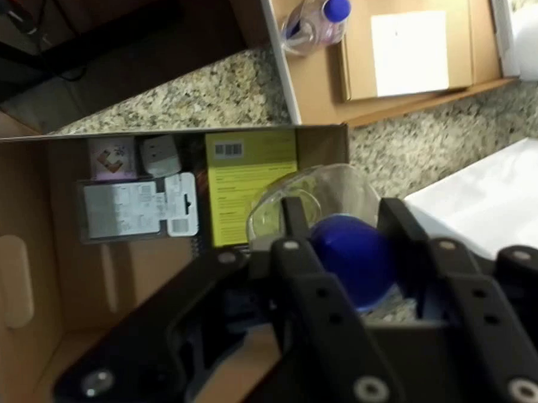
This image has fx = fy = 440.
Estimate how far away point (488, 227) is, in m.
0.536
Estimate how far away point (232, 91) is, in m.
0.701
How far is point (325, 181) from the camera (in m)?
0.202
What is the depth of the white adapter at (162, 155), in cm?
64.1
